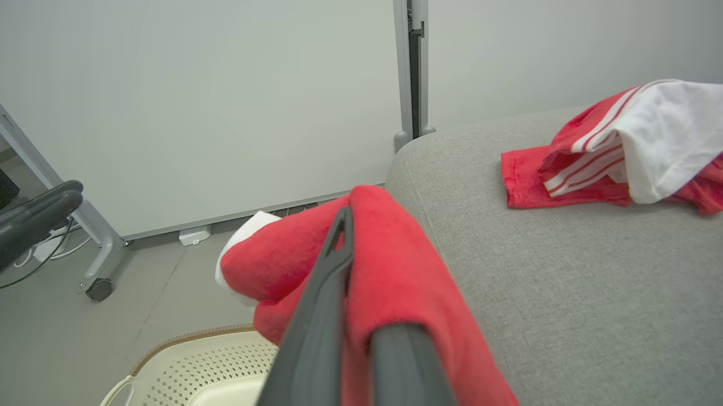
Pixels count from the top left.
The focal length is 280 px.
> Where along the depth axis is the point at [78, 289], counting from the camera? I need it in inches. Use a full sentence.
Relative to the camera, the point at [78, 289] sits at a depth of 31.6 in.
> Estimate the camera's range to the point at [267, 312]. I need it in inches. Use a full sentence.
From where the picture was taken, the point at [267, 312] is about 4.9 in away.
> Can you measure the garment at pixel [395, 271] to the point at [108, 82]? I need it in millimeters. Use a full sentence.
Measured point to point, the garment at pixel [395, 271] and the point at [108, 82] are 836 mm apart.
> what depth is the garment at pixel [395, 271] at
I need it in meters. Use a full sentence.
In this image, the depth of the garment at pixel [395, 271] is roughly 0.071 m.
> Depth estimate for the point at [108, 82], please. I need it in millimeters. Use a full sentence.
Seen from the camera, the point at [108, 82] lies at a depth of 600 mm.
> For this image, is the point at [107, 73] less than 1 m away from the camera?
Yes.
